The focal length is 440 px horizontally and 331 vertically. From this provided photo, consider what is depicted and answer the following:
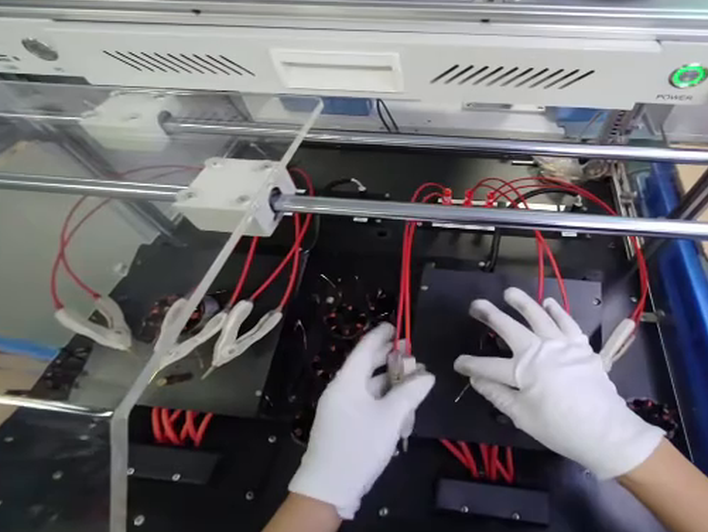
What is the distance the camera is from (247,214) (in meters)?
0.272

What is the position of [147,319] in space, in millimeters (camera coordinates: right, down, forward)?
(-191, 61, 494)

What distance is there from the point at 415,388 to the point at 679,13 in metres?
0.386

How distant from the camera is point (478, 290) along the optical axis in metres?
0.433

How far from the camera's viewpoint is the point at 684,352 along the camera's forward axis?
457mm

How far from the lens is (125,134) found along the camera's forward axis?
0.360 m

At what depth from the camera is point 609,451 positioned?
28.6cm

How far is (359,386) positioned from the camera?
0.351 metres

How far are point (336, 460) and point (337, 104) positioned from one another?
0.816 m

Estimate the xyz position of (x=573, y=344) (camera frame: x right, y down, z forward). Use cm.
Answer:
(16.9, 8.0, 33.6)

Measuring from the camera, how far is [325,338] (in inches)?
21.08

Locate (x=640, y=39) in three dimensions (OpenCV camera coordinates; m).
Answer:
(0.181, -0.190, 0.227)

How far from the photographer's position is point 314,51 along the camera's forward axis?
0.285m

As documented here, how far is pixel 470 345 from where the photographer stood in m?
0.407

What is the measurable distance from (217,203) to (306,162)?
0.504m
